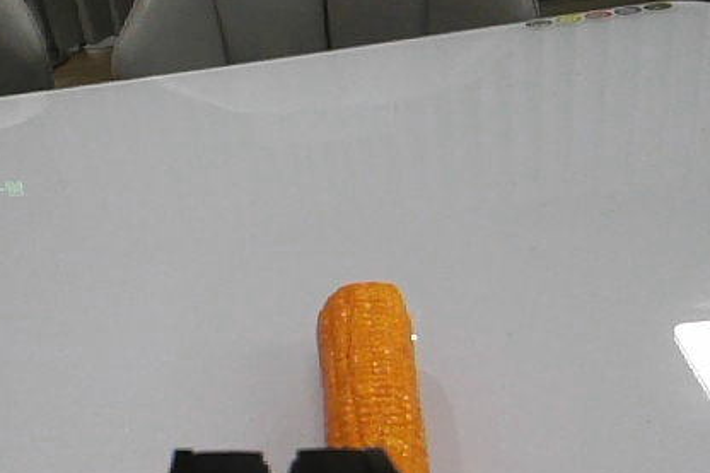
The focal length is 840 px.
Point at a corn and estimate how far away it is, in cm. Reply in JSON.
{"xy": [366, 330], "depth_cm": 35.7}
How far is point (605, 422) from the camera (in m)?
0.35
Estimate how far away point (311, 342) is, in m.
0.43
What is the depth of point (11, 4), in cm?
108.5
